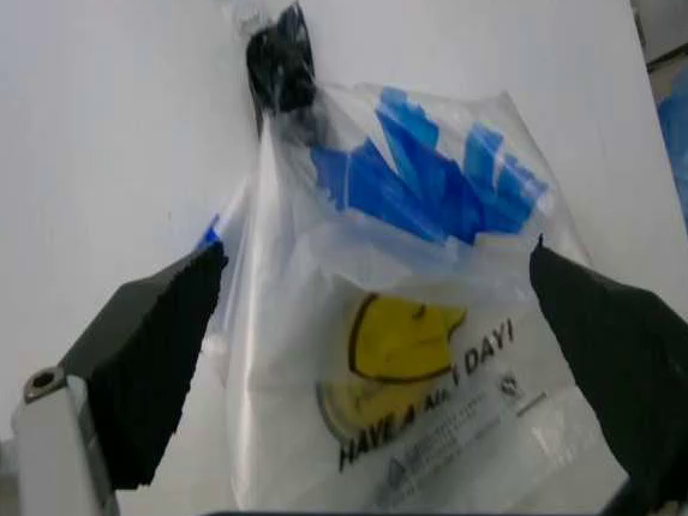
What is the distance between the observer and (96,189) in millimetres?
322

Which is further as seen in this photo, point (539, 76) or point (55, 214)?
point (539, 76)

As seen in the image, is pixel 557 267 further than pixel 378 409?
No

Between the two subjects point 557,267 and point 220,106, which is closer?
point 557,267

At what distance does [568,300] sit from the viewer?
0.10 m

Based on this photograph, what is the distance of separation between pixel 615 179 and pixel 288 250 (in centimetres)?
46.4

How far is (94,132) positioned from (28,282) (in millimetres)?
104

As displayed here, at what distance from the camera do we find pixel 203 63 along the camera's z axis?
0.35 meters

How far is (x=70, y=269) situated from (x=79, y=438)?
0.31 metres

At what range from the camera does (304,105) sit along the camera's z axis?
0.35 meters

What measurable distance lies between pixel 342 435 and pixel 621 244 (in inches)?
17.63

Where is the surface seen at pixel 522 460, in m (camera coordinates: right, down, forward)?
(0.188, 0.159, 0.407)

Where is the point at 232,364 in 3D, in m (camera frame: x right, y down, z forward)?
(-0.095, 0.068, 0.327)

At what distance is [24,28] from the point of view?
1.005ft

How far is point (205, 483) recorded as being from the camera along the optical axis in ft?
1.14

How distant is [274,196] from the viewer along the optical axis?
0.34m

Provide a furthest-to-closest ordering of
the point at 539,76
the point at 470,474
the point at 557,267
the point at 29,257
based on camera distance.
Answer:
the point at 539,76 → the point at 470,474 → the point at 29,257 → the point at 557,267

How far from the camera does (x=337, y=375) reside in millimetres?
328

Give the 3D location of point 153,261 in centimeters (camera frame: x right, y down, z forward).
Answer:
(-16.6, 0.2, 33.5)

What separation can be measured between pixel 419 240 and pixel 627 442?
15.7 cm

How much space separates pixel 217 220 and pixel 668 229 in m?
0.62

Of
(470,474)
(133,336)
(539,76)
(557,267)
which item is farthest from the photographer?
(539,76)

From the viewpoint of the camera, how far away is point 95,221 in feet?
1.05
